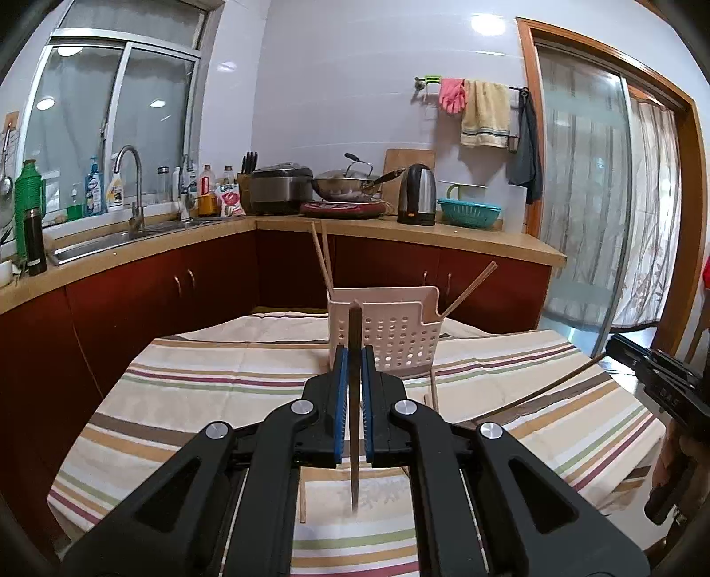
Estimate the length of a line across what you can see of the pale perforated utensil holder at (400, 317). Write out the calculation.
True size ≈ 17.9 cm
Edge pixels: (329, 333), (440, 330)
Size in pixels = √((440 − 329)² + (333 − 330)²) = 111 px
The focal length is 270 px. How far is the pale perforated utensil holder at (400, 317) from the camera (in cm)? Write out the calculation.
Distance = focal length × true size / size in pixels = 270 × 17.9 / 111 = 43.5 cm
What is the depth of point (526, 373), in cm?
44.7
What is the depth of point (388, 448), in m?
0.07
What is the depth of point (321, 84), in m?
1.31
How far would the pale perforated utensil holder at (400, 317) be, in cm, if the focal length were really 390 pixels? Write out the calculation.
Distance = focal length × true size / size in pixels = 390 × 17.9 / 111 = 62.9 cm
